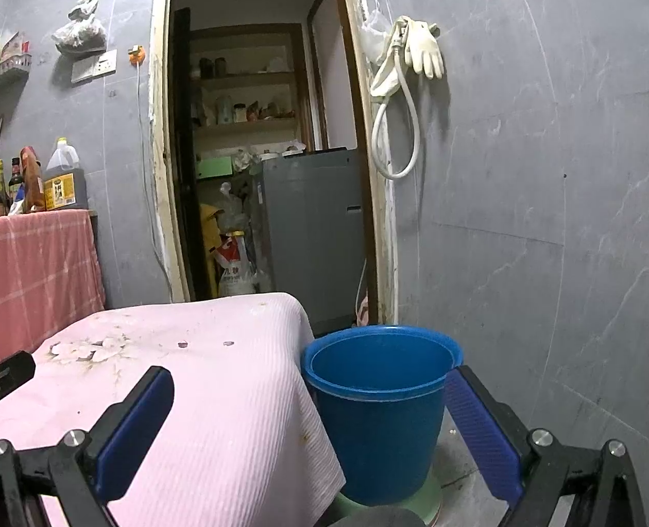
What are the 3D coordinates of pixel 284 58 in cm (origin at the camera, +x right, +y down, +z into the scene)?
(-27.7, -156.8, 203.3)

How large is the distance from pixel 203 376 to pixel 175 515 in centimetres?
16.9

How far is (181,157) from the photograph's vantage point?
162.2 centimetres

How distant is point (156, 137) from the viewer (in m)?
0.818

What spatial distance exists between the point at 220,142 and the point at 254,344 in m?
2.029

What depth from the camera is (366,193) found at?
44.52 inches

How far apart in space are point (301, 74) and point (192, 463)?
94.09 inches

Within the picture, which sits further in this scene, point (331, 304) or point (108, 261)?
point (331, 304)

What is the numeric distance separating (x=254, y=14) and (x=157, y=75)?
1591 millimetres

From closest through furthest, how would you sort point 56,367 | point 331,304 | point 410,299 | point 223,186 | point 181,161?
point 56,367
point 410,299
point 331,304
point 181,161
point 223,186

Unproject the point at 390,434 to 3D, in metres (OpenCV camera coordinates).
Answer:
(0.098, 0.245, 0.402)

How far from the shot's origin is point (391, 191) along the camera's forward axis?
1051 mm

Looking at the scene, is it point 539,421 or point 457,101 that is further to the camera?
point 457,101

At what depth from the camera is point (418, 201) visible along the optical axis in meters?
1.062

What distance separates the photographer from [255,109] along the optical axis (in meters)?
2.070

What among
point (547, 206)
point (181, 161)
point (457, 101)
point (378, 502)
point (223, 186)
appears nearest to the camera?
point (378, 502)

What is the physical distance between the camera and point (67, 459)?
0.149 ft

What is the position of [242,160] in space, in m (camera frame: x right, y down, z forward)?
(-0.542, -0.699, 2.012)

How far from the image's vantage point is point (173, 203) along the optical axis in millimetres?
893

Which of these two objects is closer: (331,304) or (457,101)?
(457,101)

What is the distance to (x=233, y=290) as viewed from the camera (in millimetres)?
1851

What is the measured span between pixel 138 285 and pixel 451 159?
102.6cm

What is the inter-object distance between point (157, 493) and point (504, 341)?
81.9 centimetres
